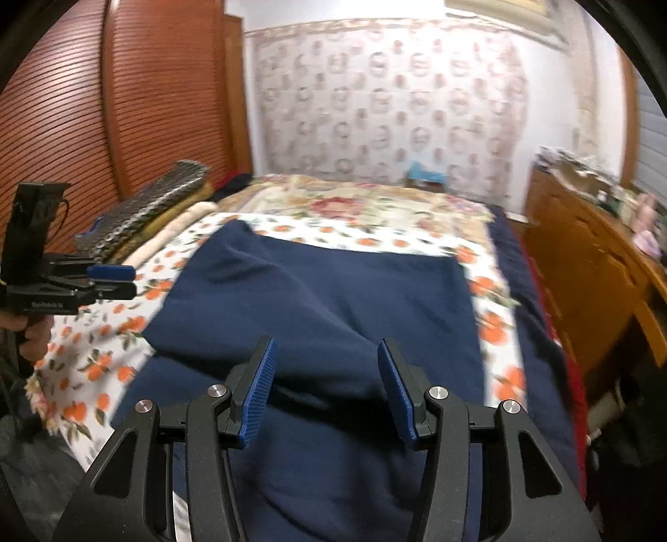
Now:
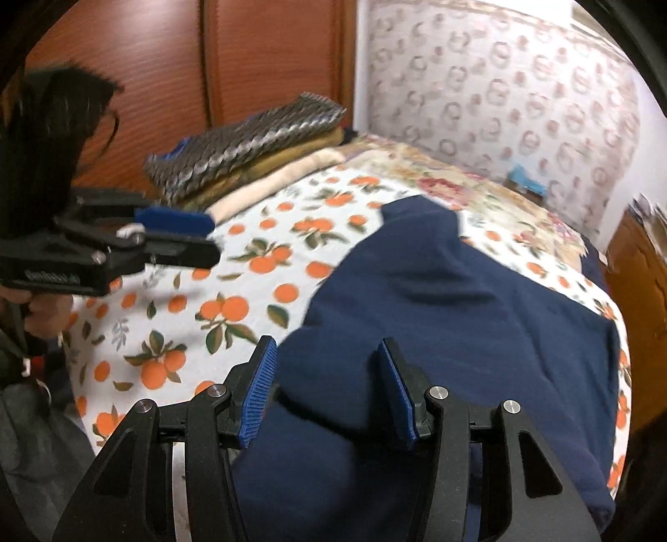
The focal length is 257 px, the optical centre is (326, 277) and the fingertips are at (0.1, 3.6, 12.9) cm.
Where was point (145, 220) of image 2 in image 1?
[92, 273]
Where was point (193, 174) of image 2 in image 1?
[106, 242]
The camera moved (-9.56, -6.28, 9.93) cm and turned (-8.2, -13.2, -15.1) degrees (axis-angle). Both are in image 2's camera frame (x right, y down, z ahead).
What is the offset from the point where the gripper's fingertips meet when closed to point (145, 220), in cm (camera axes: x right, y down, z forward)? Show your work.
Same point in image 1: (92, 273)
Lens distortion: too large to triangulate
Depth by eye: about 14.6 cm
Right of the camera: about -12.8 cm
Down from the camera: about -4.0 cm
From the fingertips = (right, down, depth) - fingertips = (-12.8, -4.0, 14.6) - (0.1, 3.6, 12.9) = (-12.9, -7.6, 1.7) cm
If I closed now, would that point be between the fingertips? no
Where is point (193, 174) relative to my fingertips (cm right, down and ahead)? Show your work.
Same point in image 1: (106, 242)
Lens distortion: too large to triangulate
Depth by eye: about 25.0 cm
Right of the camera: about -15.3 cm
Down from the camera: about -11.8 cm
From the fingertips = (right, down, depth) - fingertips = (-15.3, -11.8, 25.0) - (0.1, 3.6, 12.9) = (-15.4, -15.4, 12.1) cm
If I closed now, would that point be between the fingertips? no
